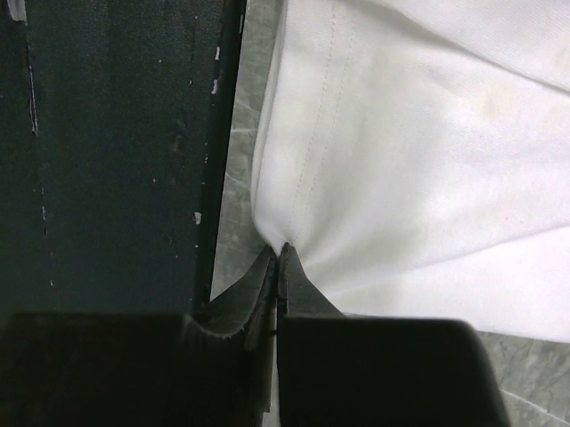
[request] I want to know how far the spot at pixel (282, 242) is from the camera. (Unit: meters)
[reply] 0.147 m.
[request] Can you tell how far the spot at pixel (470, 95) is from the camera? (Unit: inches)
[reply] 5.0 in.
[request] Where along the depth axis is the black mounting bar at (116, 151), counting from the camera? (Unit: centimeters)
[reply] 13.1 cm.
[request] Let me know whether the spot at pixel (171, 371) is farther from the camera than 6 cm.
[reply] No.
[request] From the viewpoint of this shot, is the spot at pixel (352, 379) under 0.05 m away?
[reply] Yes.
